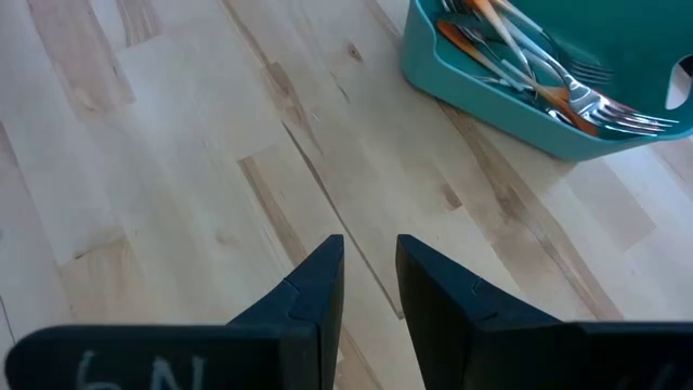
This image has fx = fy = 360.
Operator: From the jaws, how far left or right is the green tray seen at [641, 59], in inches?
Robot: It's 9 inches to the right.
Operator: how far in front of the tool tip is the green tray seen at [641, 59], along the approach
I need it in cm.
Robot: That'd be 21 centimetres.
